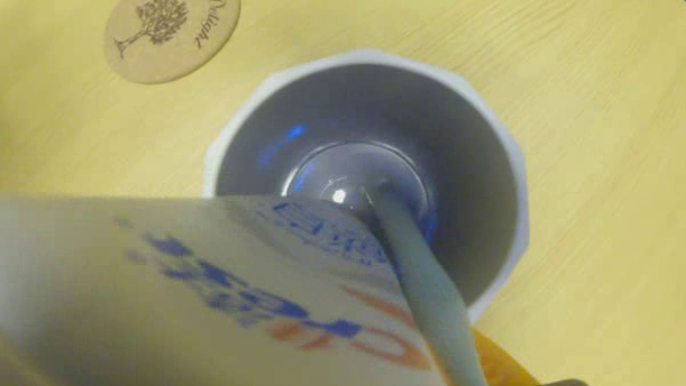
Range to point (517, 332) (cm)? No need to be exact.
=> Looks like 16 centimeters.
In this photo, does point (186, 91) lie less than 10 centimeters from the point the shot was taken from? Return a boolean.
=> False
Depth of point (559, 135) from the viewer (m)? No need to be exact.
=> Point (559, 135) sits about 0.18 meters away.
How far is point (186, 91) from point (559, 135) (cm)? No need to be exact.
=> I'd say 20 centimeters.
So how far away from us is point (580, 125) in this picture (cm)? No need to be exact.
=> Around 18 centimeters.
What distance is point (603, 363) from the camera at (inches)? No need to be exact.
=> Close to 6 inches.
